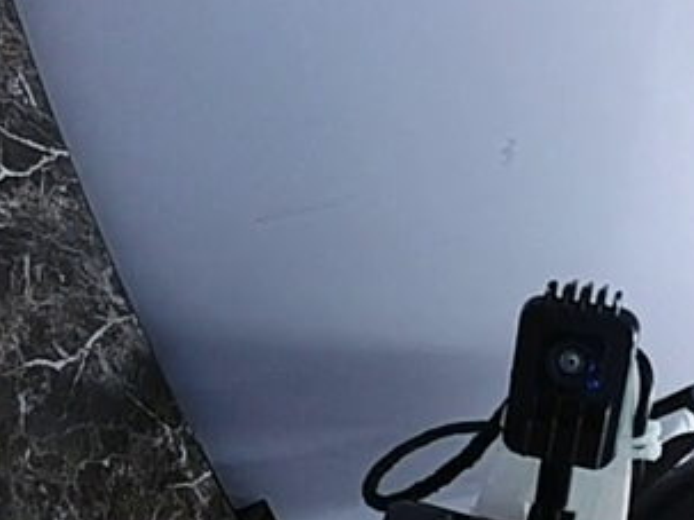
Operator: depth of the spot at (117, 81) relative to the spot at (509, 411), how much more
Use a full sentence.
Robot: The spot at (117, 81) sits deeper in the scene than the spot at (509, 411), by 594 mm.
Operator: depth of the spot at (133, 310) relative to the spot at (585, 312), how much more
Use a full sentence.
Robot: The spot at (133, 310) sits deeper in the scene than the spot at (585, 312), by 532 mm.
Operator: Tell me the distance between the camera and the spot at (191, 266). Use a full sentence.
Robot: The range from the camera to the spot at (191, 266) is 818 mm.
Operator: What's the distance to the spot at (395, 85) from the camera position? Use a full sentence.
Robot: The distance from the camera to the spot at (395, 85) is 772 mm.
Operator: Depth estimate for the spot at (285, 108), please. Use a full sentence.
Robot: The range from the camera to the spot at (285, 108) is 794 mm.
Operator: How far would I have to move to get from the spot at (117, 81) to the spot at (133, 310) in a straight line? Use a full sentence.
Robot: The 3D distance between the spot at (117, 81) and the spot at (133, 310) comes to 257 mm.
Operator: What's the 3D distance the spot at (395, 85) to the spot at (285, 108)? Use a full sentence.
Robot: The straight-line distance between the spot at (395, 85) and the spot at (285, 108) is 115 mm.
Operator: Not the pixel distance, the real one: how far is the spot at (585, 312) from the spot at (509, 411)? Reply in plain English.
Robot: Straight-line distance, the spot at (585, 312) to the spot at (509, 411): 38 mm.
